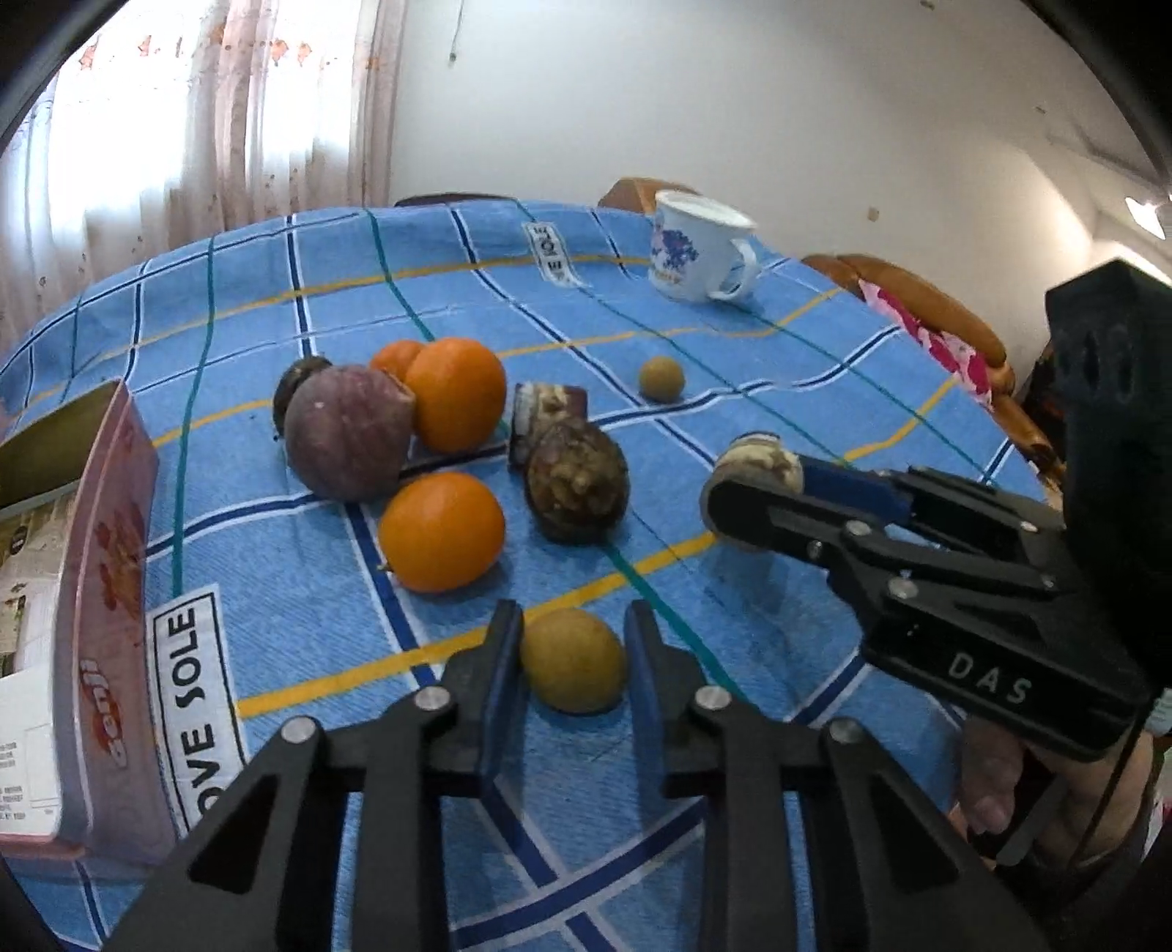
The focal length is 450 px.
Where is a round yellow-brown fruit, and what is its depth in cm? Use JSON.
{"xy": [571, 659], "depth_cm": 10.2}
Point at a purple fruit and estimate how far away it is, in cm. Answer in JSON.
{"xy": [348, 421], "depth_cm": 13.1}
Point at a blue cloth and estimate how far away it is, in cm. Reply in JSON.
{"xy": [571, 857], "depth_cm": 8.3}
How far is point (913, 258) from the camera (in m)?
2.064
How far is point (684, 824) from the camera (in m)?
0.092
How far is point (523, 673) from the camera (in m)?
0.117
